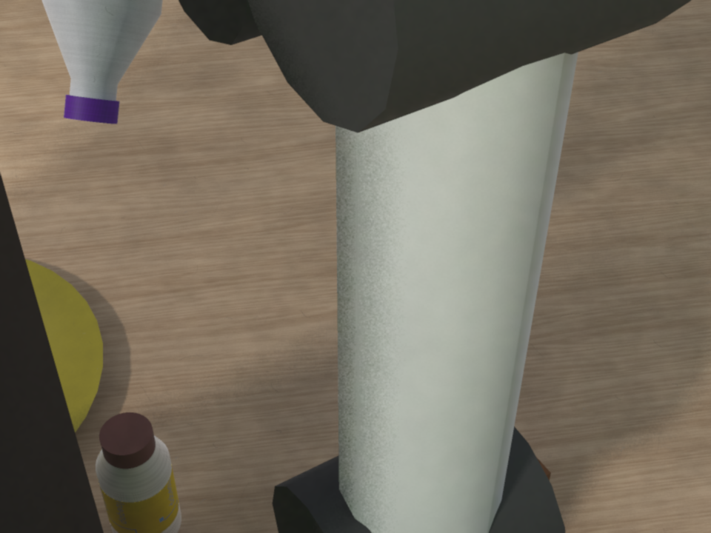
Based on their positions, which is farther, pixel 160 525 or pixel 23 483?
pixel 160 525

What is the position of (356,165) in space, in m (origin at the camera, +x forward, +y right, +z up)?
(0.359, 0.000, 0.032)

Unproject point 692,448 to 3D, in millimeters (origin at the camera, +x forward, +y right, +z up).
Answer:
(746, 220, -119)

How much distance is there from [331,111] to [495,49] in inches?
2.04

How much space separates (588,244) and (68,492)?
0.487 m

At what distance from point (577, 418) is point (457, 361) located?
0.382 m

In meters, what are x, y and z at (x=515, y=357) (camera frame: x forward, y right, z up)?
(0.424, 0.059, -0.034)

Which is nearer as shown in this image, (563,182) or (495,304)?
(495,304)

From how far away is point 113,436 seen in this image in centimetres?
64.3

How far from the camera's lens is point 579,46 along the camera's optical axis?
32.7cm

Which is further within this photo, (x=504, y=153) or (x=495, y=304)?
(x=495, y=304)

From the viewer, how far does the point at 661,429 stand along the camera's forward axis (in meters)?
0.757

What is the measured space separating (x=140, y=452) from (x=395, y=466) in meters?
0.230

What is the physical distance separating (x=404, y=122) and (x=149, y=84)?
2.421 ft

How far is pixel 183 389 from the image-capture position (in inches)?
30.80

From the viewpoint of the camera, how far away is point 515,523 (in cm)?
51.9

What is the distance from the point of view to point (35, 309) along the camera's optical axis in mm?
469

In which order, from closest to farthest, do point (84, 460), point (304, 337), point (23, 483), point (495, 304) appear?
point (495, 304)
point (23, 483)
point (84, 460)
point (304, 337)

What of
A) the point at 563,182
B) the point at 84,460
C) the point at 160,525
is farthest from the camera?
the point at 563,182

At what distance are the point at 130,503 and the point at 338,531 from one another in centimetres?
20.0

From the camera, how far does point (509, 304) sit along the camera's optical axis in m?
0.396

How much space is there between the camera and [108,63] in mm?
632

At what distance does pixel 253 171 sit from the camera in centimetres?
94.6
